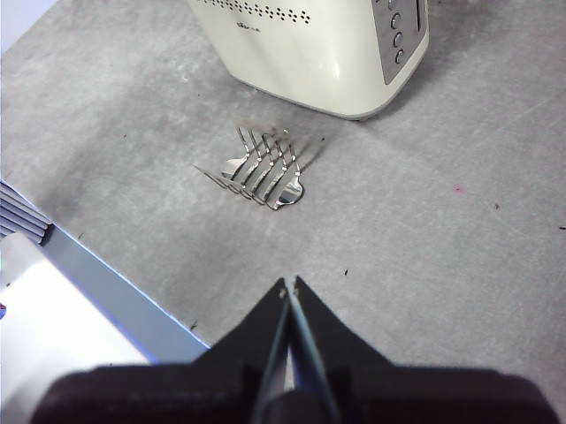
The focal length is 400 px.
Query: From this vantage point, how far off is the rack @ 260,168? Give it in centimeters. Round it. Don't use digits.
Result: forty-seven centimetres
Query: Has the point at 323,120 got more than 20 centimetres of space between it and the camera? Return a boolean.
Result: true
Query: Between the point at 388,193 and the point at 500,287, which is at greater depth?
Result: the point at 388,193
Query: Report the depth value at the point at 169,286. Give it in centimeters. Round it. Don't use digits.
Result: forty-three centimetres
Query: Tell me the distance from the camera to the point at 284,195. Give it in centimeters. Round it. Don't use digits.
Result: forty-four centimetres
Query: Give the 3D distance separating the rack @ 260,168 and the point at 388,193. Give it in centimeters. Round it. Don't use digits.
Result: fifteen centimetres
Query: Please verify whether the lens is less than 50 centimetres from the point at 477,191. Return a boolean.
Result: true
